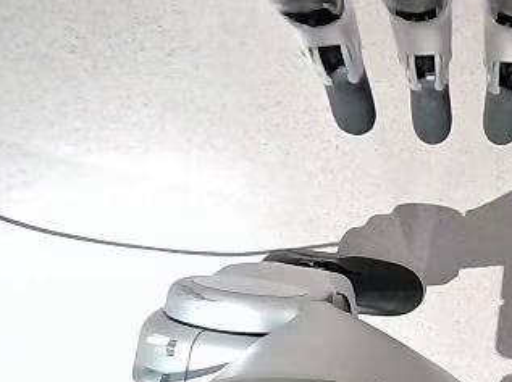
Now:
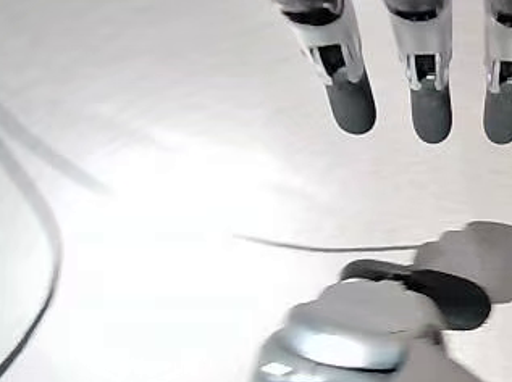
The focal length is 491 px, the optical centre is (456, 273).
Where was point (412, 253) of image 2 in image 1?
[339, 241]
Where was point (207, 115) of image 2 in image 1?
[104, 120]
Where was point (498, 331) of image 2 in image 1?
[435, 312]
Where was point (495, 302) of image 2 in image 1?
[430, 284]
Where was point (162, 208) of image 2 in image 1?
[65, 223]
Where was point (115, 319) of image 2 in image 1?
[26, 347]
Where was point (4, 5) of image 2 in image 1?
out of view
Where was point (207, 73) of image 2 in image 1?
[99, 77]
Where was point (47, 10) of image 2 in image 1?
out of view
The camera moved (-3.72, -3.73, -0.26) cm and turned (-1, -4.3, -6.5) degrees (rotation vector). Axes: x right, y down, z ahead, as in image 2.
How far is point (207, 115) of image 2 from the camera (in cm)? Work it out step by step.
Same point in image 1: (104, 120)
Lens distortion: too large to triangulate
Estimated depth ≈ 60.5 cm
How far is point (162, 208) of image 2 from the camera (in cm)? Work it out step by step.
Same point in image 1: (65, 223)
Lens distortion: too large to triangulate
Estimated depth ≈ 61.3 cm
